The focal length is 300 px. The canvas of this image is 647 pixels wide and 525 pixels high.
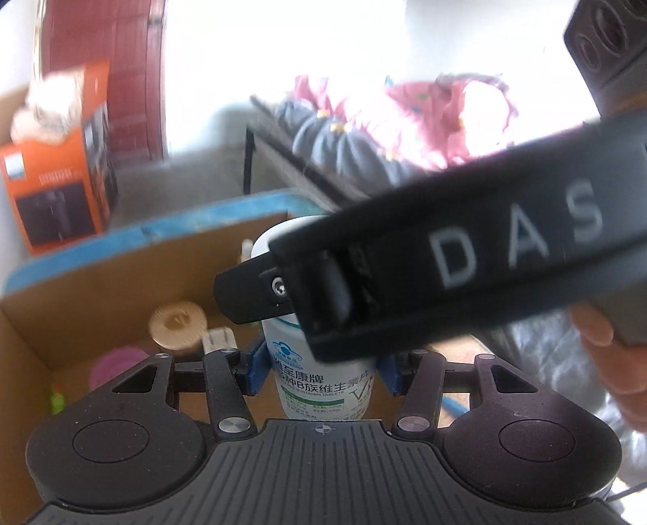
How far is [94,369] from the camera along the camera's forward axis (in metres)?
0.202

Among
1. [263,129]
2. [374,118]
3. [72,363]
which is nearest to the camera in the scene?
[72,363]

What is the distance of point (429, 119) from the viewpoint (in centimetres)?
74.2

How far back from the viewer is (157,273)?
0.239 metres

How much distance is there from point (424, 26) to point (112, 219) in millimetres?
2676

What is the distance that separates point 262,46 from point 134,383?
1969 millimetres

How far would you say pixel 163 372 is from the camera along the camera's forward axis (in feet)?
0.260

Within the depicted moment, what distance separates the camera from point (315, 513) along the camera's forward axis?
0.037m

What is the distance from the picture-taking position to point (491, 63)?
1.590 metres

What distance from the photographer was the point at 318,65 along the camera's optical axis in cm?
170.4

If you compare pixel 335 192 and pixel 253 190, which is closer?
pixel 335 192

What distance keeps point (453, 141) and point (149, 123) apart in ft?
5.455

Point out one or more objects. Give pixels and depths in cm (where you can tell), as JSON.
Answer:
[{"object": "wooden-lidded jar", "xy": [178, 323], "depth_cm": 24.4}, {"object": "pink lid", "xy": [117, 366]}, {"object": "white vitamin bottle", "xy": [320, 384], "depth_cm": 11.0}, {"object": "white plug", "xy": [218, 339], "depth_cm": 23.4}]

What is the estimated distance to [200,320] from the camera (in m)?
0.253

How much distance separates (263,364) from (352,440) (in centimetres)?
6.3

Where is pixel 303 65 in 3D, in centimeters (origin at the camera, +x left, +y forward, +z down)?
(13.6, 166.2, -130.6)

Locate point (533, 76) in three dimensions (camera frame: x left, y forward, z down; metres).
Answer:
(-1.407, 1.378, -1.278)

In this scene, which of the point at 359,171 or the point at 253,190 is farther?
the point at 253,190
